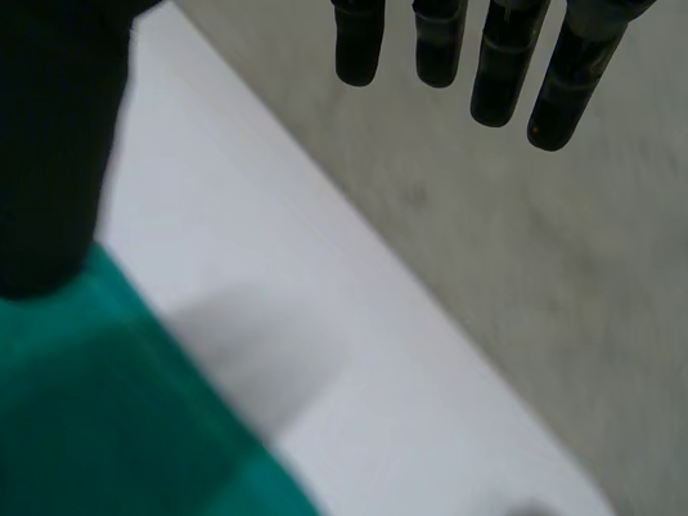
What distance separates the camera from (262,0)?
0.663 meters

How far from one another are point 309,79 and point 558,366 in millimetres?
474

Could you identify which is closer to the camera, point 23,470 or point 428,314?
point 23,470

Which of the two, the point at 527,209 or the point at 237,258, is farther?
the point at 527,209

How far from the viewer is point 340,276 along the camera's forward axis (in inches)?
19.05

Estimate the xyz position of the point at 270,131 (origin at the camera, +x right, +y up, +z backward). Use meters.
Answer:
(-0.090, 0.155, -0.624)

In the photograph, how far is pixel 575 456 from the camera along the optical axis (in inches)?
24.16

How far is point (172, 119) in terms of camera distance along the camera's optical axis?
1.476 ft

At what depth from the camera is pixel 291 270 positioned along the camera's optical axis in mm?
418

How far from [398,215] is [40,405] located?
1.627 ft

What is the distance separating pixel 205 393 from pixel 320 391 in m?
0.094

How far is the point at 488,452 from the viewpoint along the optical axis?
1.498 ft

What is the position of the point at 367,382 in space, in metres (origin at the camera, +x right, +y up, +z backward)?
(0.018, -0.095, -0.388)

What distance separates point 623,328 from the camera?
0.571 meters

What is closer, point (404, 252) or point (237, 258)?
point (237, 258)

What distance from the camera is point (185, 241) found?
1.119ft

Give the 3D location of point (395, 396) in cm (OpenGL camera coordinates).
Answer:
(4.1, -11.0, -40.1)

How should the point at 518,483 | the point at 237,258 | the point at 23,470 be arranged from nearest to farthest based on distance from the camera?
the point at 23,470 → the point at 237,258 → the point at 518,483

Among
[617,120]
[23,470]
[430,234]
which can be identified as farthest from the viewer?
[430,234]

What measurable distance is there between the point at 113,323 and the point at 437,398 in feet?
0.985

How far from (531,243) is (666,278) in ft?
0.471

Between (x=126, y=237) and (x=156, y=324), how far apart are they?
0.063m

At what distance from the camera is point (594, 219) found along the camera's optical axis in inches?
22.20
